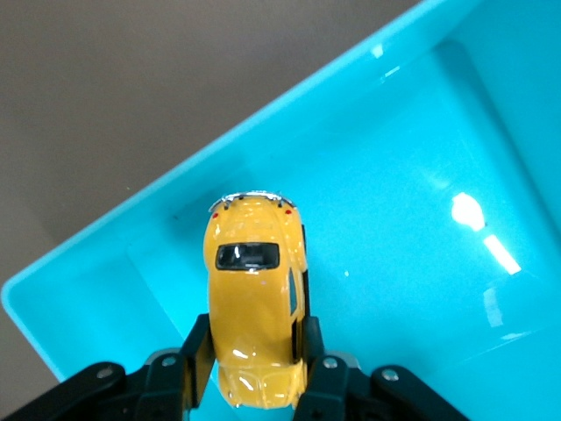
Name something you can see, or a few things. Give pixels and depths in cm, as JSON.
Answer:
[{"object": "toy car", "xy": [255, 307], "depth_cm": 13.4}]

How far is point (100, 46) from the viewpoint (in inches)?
9.81

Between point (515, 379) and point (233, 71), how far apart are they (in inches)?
10.98

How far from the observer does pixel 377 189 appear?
241mm

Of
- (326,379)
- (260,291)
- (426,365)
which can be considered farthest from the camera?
(426,365)

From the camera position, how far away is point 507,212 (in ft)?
0.766

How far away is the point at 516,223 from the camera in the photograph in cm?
23.4

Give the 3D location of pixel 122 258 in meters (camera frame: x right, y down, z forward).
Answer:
(-0.129, 0.037, 0.272)

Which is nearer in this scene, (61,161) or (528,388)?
(528,388)

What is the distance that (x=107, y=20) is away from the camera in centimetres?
24.5

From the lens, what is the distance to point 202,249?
0.883 feet

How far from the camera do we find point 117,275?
258 millimetres

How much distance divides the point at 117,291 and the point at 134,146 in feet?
0.362

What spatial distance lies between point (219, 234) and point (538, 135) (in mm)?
191

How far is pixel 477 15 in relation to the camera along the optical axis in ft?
0.612

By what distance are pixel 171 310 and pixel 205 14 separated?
0.749 feet

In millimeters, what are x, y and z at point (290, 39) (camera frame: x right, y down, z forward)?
(5, -119, 232)

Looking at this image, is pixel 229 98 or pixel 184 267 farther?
pixel 184 267
